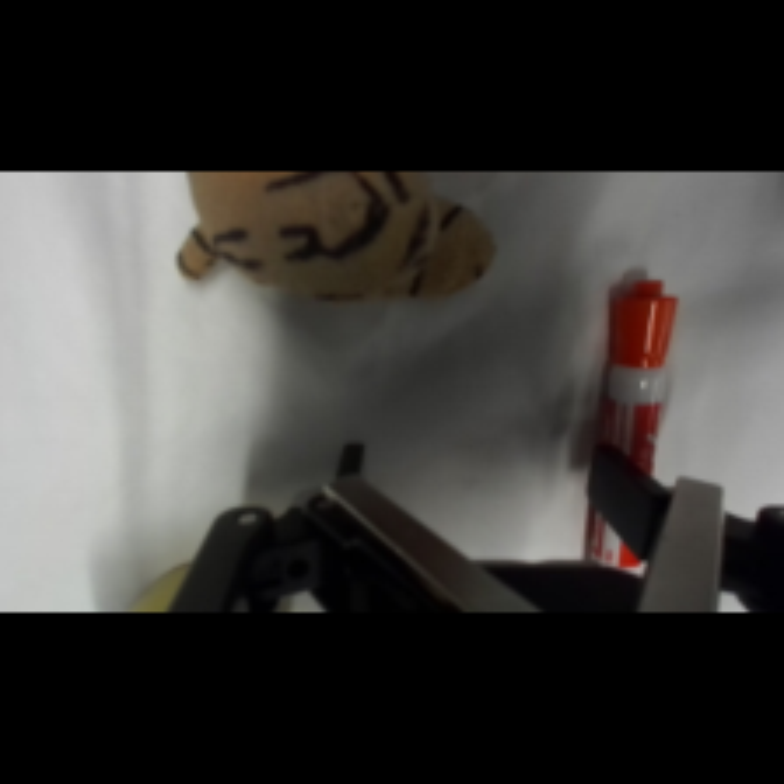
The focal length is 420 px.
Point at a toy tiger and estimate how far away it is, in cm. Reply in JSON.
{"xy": [320, 236], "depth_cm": 7.8}
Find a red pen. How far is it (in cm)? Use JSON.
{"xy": [642, 320], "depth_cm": 14.6}
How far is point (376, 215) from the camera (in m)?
0.07
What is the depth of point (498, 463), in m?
0.17
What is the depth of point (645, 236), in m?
0.15
